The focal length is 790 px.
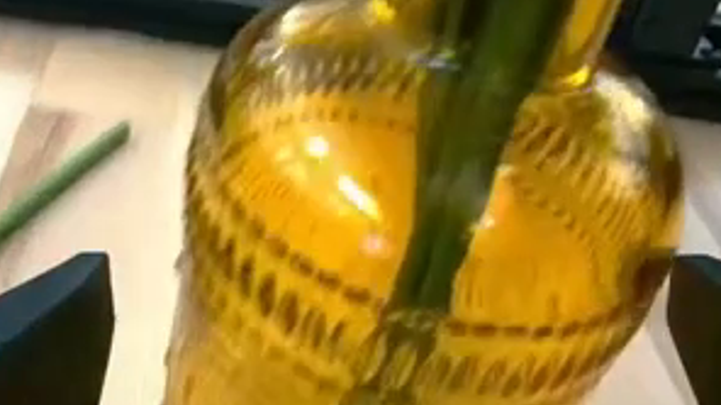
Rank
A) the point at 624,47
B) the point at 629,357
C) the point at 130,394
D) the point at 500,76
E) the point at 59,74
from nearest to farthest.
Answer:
the point at 500,76 < the point at 130,394 < the point at 629,357 < the point at 59,74 < the point at 624,47

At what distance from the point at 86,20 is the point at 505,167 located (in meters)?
0.223

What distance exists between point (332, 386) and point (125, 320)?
0.104 metres

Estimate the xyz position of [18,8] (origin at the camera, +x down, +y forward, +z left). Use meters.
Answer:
(-0.066, 0.260, 0.117)

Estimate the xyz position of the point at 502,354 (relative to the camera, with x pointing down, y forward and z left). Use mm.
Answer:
(16, 85, -15)

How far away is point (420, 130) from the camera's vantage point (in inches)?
3.17

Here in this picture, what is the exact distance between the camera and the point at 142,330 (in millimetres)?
177

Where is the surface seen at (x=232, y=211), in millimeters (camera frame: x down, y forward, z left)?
(1, 85, 14)

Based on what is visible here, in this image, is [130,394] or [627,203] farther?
[130,394]

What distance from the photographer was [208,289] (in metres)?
0.092

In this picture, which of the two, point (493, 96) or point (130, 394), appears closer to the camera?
point (493, 96)

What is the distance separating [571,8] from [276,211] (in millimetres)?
36

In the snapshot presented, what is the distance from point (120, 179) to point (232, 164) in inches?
5.49

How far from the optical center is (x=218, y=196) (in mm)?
86

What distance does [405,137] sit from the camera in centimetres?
8.1

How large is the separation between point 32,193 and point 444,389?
0.147 m

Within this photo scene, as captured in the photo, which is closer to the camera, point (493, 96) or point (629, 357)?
point (493, 96)

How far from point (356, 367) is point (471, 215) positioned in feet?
0.067

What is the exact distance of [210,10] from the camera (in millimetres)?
272

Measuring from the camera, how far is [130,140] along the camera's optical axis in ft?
0.748

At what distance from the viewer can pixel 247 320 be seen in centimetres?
8.8

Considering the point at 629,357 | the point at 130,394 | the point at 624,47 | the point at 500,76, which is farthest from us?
the point at 624,47

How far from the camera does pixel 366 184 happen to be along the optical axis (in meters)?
0.081
